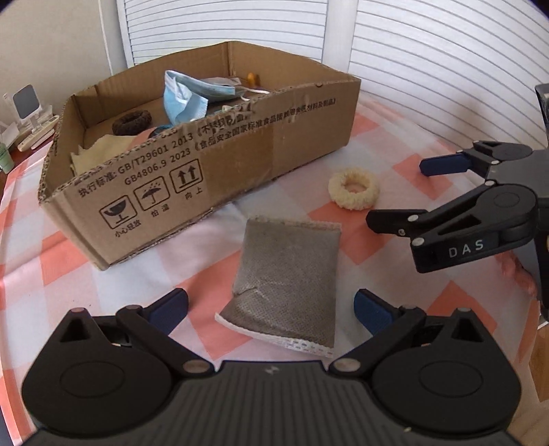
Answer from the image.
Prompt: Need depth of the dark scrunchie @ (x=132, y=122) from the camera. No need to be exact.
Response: 23 cm

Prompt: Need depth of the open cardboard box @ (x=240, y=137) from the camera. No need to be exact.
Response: 15 cm

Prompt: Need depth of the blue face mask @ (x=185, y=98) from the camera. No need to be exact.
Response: 20 cm

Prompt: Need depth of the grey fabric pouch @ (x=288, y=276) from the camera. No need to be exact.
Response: 14 cm

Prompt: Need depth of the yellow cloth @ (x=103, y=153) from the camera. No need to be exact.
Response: 20 cm

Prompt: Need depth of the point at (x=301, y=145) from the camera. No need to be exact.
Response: 19 cm

